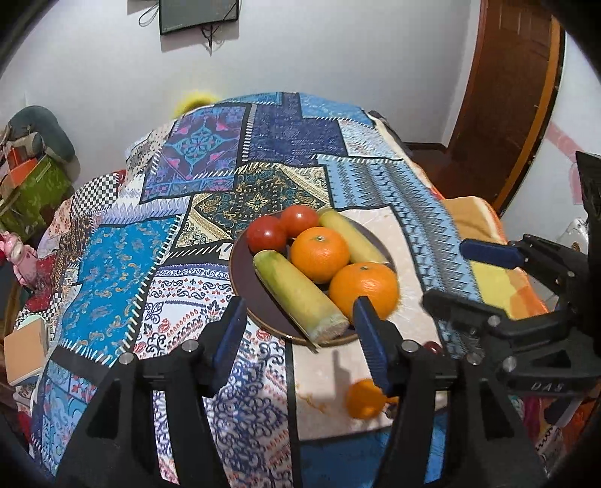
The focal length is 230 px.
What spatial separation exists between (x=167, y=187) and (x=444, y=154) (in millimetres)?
2362

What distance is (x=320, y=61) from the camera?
3.491 ft

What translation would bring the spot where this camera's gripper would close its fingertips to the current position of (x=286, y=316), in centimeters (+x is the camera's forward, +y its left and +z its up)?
(8.3, 1.5, -3.6)

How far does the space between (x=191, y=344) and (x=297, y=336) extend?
0.14 meters

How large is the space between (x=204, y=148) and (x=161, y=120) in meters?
0.97

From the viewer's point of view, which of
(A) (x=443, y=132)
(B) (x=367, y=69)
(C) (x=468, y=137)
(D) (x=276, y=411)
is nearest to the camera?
(D) (x=276, y=411)

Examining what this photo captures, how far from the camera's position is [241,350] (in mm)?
196

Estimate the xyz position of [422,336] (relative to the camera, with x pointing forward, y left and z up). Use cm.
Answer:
(21.3, -13.2, -10.3)

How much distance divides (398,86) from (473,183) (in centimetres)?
108.2

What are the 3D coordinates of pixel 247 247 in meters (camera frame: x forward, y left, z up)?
(0.269, 0.064, -0.006)

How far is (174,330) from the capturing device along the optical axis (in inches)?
7.83

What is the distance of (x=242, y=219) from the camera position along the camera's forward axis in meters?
0.33

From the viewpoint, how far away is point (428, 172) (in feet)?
5.41

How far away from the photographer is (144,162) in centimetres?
43.0

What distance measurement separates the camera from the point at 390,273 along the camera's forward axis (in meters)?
0.20

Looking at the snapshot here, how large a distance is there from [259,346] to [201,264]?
0.12 m

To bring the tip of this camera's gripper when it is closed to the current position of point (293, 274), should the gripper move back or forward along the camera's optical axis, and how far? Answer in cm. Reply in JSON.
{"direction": "forward", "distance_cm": 8.6}

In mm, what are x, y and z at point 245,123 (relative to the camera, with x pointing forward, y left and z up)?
(440, 120, 255)

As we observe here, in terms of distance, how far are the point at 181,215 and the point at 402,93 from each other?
5.852ft

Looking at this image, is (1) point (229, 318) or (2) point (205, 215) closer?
(1) point (229, 318)

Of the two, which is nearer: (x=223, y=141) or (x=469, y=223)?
(x=469, y=223)

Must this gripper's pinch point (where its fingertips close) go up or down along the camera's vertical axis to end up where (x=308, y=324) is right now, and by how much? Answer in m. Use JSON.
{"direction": "down", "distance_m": 0.031}

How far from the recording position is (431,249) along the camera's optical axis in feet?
0.93

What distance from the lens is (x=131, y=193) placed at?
0.36 m

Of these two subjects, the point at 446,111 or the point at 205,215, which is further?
the point at 446,111

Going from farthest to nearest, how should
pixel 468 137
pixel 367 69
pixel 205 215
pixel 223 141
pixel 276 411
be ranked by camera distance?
pixel 468 137 → pixel 367 69 → pixel 223 141 → pixel 205 215 → pixel 276 411

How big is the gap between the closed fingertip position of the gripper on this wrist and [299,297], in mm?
66
